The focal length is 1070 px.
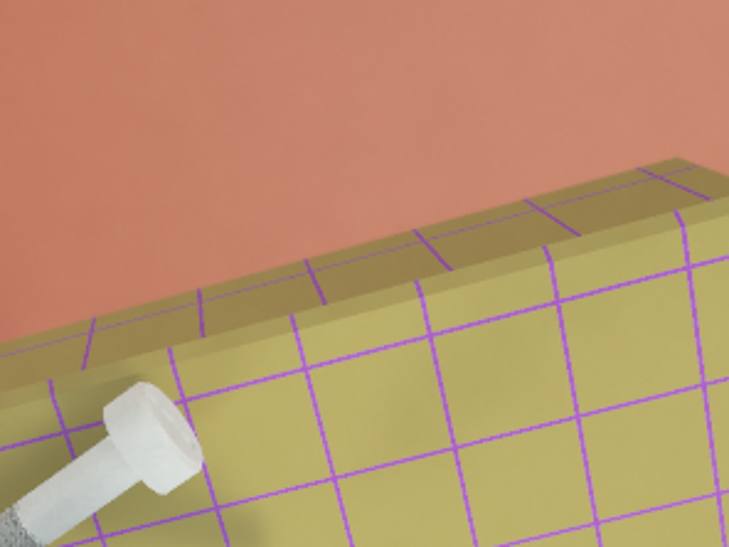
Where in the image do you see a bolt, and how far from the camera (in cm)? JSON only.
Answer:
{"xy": [124, 459], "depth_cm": 14.1}

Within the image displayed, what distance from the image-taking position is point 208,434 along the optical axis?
0.519ft

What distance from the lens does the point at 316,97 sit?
0.800 m

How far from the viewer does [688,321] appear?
6.53 inches

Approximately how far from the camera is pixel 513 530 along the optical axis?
17.1 centimetres
